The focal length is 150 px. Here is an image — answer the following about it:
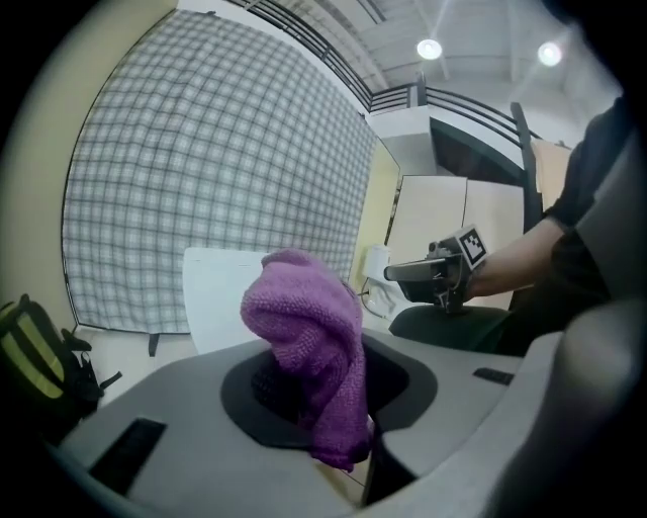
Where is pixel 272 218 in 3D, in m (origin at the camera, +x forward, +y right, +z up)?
(0.733, -0.269, 0.205)

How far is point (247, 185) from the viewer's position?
0.60 m

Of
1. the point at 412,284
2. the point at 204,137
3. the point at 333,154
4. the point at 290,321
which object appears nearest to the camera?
the point at 290,321

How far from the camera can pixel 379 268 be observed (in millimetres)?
1470

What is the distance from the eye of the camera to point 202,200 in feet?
1.61

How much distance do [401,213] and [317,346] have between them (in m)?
2.40

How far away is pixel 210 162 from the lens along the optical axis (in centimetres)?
46.8

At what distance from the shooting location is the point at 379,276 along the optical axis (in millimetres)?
1459

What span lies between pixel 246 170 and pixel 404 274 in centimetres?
72.3

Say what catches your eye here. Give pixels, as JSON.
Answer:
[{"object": "cloth", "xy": [308, 345]}]

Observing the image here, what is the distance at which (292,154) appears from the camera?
71.6 centimetres

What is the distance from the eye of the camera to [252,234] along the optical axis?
0.68m

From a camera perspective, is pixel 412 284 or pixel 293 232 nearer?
pixel 412 284

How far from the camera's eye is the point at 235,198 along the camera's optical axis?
22.80 inches

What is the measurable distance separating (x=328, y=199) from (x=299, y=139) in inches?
16.56

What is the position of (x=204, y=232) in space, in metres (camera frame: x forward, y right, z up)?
(0.523, -0.493, 0.108)

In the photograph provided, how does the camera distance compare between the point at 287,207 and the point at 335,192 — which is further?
the point at 335,192

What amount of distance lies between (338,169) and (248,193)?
0.68 meters
